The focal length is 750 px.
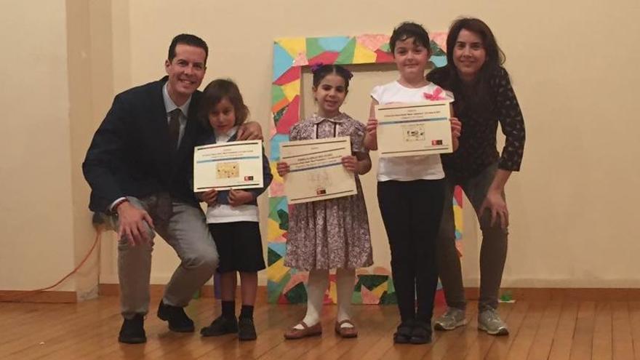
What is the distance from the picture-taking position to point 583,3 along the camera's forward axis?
3482mm

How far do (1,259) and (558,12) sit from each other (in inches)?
116

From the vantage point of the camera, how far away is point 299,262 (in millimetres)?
2742

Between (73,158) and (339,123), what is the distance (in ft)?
5.26

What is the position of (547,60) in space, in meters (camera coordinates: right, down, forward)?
(1.06, -0.56, 3.52)

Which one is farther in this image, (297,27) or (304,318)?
(297,27)

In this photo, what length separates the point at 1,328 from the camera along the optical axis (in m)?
3.06

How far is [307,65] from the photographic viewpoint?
370 centimetres

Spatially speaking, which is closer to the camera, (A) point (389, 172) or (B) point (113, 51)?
(A) point (389, 172)

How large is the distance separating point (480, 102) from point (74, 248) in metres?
2.15

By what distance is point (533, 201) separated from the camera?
3.53 meters

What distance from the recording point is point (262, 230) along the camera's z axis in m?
3.78

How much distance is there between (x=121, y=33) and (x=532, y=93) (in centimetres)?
211

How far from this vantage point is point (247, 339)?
2.70 m

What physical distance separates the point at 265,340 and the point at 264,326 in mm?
300

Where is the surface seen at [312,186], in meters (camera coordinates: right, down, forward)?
(-0.03, 0.02, 2.71)

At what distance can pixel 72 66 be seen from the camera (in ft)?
12.3

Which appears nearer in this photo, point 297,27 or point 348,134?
point 348,134

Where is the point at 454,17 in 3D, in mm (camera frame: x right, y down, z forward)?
(647, -782, 3605)

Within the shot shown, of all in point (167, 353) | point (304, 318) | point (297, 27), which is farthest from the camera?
point (297, 27)

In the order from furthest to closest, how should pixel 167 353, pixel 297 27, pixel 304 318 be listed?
pixel 297 27 → pixel 304 318 → pixel 167 353

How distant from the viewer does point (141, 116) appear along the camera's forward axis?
2.75 m

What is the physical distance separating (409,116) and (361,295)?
1.26 m
